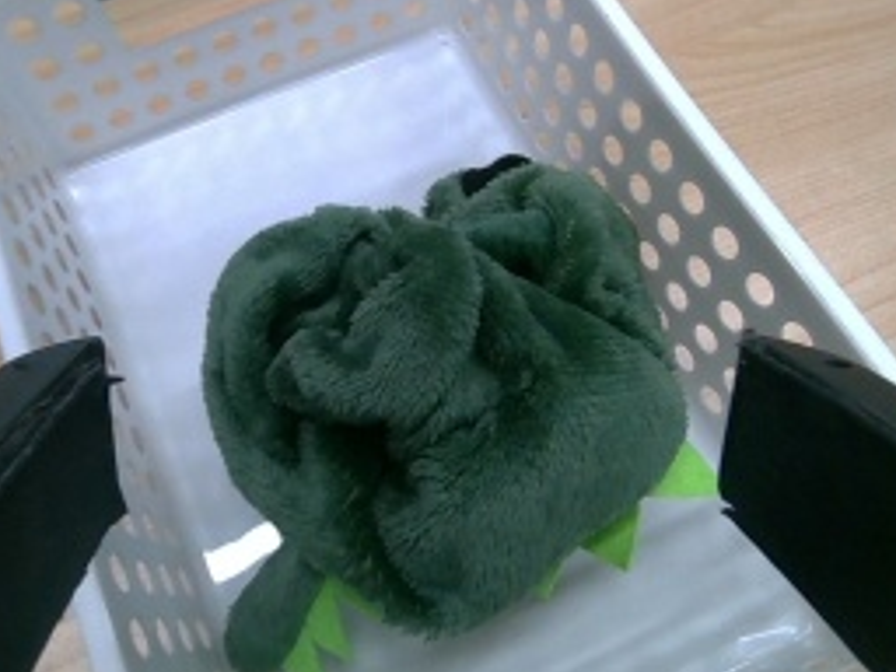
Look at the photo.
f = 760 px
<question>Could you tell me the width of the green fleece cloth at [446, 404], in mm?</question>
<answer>Around 107 mm.</answer>
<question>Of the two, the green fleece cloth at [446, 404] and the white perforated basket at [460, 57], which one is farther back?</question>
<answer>The white perforated basket.</answer>
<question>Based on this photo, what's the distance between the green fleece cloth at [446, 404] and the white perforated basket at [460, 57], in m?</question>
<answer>Around 0.178 m.</answer>
